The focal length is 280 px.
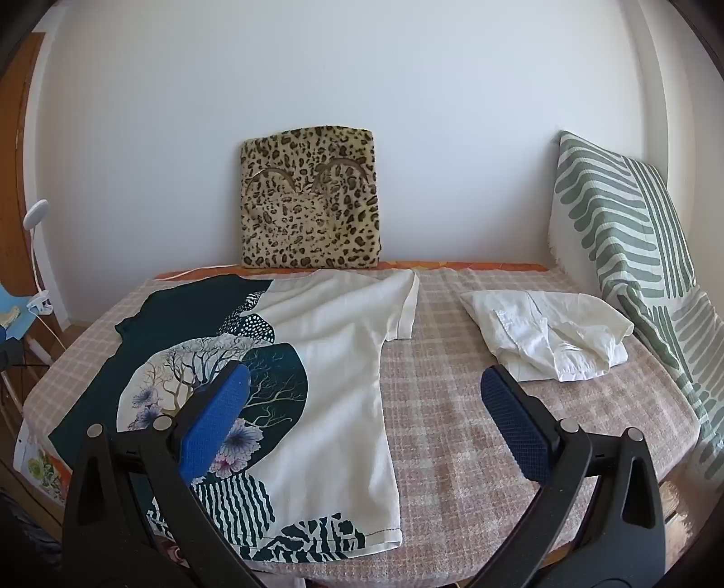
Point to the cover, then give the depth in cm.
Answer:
(453,407), 29.8 cm

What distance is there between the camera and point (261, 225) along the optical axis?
2.186ft

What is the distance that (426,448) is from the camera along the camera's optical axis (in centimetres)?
25.3

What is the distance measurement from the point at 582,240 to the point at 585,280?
0.360 feet

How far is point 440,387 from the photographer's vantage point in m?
0.329

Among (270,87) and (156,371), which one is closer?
(156,371)

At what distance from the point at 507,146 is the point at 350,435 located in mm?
818

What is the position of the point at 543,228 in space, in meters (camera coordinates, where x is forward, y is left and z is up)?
(0.761, -0.591, 0.208)

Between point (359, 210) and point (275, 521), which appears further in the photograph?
point (359, 210)

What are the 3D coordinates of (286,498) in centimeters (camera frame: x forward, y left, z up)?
(20.4, 7.5, -20.0)

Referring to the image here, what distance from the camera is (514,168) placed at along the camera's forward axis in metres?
0.681

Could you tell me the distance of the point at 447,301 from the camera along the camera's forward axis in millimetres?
512

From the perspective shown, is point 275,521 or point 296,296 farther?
point 296,296

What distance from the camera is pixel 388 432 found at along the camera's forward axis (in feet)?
0.905

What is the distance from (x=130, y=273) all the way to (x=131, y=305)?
351mm

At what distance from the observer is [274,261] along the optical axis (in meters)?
0.681

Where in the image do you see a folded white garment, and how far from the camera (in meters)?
[548,335], 0.348 meters

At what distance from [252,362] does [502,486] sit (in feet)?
1.168

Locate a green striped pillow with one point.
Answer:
(634, 235)

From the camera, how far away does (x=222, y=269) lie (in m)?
0.712

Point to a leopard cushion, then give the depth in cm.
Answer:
[312, 199], 65.5 cm
